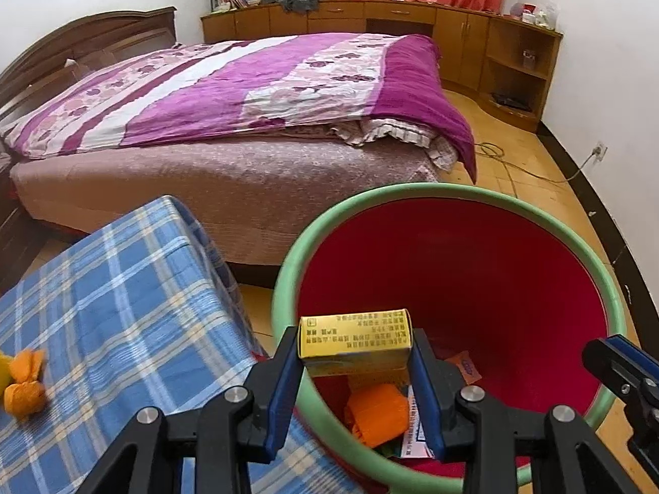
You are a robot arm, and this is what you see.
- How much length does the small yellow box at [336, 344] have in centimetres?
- 4.0 centimeters
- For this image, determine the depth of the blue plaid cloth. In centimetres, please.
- 19.8 centimeters
